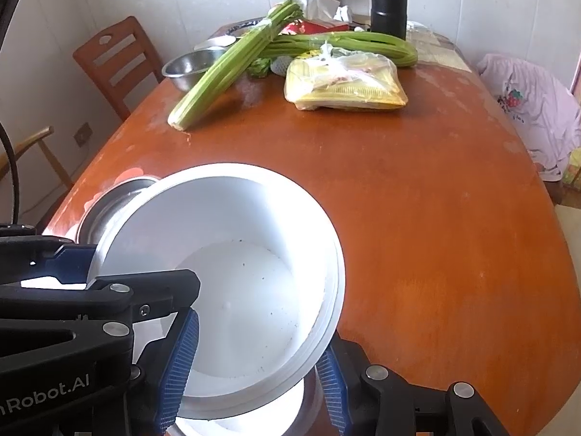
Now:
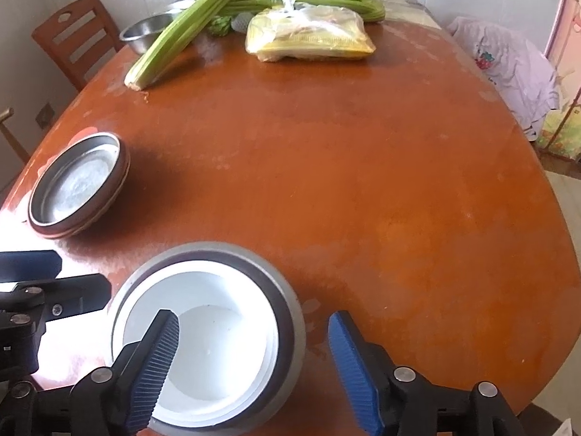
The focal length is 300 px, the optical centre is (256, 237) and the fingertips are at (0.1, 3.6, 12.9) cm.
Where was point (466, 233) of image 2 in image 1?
[477, 296]
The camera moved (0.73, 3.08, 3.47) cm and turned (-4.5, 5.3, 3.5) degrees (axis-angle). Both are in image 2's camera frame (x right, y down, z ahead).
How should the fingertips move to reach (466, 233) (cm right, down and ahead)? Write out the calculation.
In image 1: (477, 296)
Lens distortion: too large to triangulate
Depth ≈ 25.2 cm
Right of the camera ≈ 21.6 cm
Down from the camera ≈ -0.5 cm
Offset = (right, down, depth) − fingertips = (21.6, -0.5, 25.2) − (0.1, 3.6, 12.9) = (21.5, -4.1, 12.3) cm
Would the fingertips close on that exact spot? no
